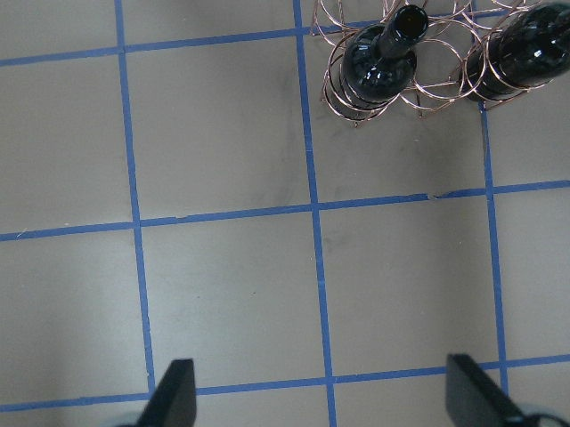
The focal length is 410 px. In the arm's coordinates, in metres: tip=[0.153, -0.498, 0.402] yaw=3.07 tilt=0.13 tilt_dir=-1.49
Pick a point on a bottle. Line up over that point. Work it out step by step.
Bottle: pixel (378, 60)
Spot straight below the gripper: (303, 266)
Error right in the picture: about 0.069 m
Error up in the picture: about 0.202 m
Picture right, in the arm's axes = (cos(yaw), sin(yaw)) = (cos(3.07), sin(3.07)) = (-0.997, 0.072)
Picture up, in the arm's axes = (-sin(yaw), cos(yaw)) = (-0.072, -0.997)
Move = error right * picture right + error up * picture up = 0.069 * (-0.997, 0.072) + 0.202 * (-0.072, -0.997) = (-0.083, -0.196) m
Target = tip + move = (0.153, -0.498) + (-0.083, -0.196) = (0.070, -0.694) m
Length of the move = sqrt((-0.083)^2 + (-0.196)^2) = 0.213 m
Lined up to begin with (within 0.02 m)? 0.213 >= 0.02, so no
